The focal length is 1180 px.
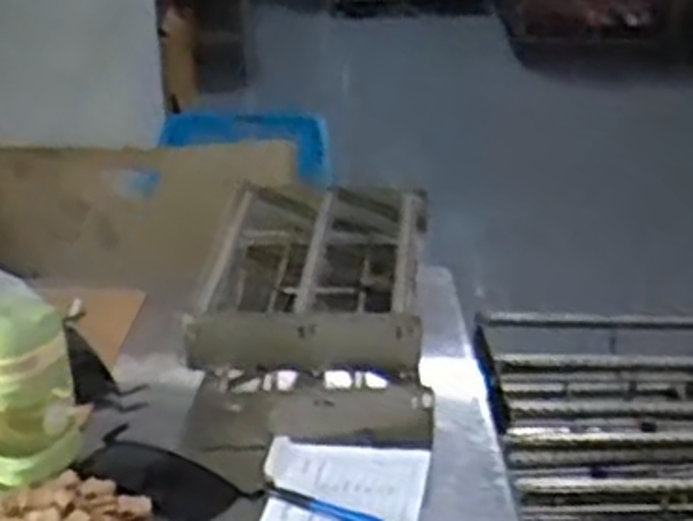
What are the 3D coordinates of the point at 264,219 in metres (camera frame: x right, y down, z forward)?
(-0.090, -0.045, 1.322)

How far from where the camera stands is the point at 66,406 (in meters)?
1.02

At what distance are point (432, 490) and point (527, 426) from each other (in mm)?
180

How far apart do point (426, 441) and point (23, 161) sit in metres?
1.41

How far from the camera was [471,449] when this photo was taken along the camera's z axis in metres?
1.06

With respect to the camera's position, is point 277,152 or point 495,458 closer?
point 495,458

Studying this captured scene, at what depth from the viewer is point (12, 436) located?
1.02m

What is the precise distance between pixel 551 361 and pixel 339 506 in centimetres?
34.7

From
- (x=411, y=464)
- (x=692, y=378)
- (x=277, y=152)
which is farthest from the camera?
(x=277, y=152)

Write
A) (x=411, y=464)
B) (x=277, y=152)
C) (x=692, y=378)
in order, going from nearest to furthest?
(x=411, y=464)
(x=692, y=378)
(x=277, y=152)

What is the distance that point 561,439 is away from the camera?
111.5cm

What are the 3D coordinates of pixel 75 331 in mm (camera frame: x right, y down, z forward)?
(-275, 73, 1225)

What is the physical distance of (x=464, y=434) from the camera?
1084 millimetres

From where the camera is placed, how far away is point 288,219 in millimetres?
1327

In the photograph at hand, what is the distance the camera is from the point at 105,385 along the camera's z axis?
114.3 cm

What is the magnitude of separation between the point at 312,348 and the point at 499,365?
0.26 meters

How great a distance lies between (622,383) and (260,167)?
1227 mm

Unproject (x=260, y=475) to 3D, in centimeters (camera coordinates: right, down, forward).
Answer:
(-7.4, 18.5, 101.6)

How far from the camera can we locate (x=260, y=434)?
3.485ft

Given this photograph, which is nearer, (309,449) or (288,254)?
(309,449)

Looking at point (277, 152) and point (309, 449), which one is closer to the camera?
point (309, 449)

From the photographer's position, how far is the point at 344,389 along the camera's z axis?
106.0 centimetres

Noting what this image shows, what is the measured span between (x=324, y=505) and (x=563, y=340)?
0.41m
